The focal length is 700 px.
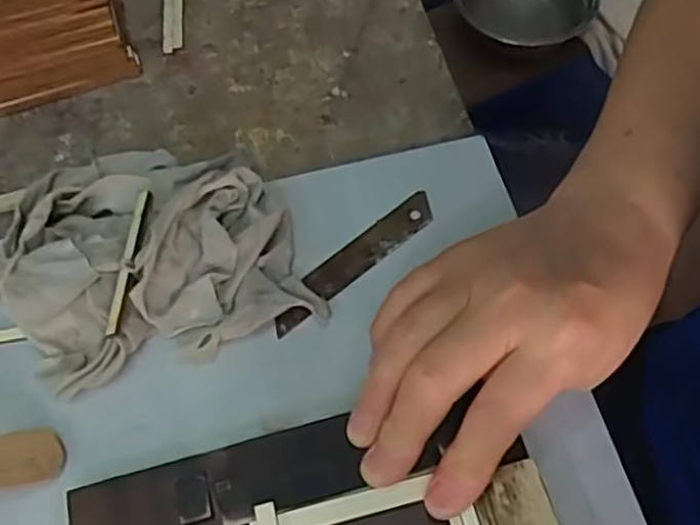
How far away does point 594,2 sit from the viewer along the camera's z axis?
2.847 ft

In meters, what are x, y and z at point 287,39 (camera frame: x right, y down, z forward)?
(-0.039, -0.140, 0.442)

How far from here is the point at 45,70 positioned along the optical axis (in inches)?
16.01

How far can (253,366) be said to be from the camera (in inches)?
12.91

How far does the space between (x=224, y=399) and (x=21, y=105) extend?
0.231m

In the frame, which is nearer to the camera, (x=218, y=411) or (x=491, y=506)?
(x=491, y=506)

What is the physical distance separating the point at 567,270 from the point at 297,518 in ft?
0.476

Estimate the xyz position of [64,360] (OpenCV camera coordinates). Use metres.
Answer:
(-0.129, 0.044, 0.319)

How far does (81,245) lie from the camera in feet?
1.092

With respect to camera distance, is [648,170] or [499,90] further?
[499,90]

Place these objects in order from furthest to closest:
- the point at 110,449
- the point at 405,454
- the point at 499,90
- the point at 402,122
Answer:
1. the point at 499,90
2. the point at 402,122
3. the point at 110,449
4. the point at 405,454

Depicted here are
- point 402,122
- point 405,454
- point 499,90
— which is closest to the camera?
point 405,454

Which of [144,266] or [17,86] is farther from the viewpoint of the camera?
[17,86]

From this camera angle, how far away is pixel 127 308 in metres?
0.320

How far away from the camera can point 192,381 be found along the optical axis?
32.3cm

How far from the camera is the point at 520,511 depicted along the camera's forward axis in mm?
277

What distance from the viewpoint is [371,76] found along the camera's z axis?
42.7 cm

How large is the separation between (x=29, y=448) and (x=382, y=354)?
0.156 meters

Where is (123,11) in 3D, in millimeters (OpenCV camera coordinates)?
(-148, -163, 458)

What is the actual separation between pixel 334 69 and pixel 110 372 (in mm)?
224

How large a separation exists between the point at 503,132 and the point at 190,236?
70.0 cm

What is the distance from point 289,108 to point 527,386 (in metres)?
0.232

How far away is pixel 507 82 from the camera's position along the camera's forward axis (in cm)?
88.0
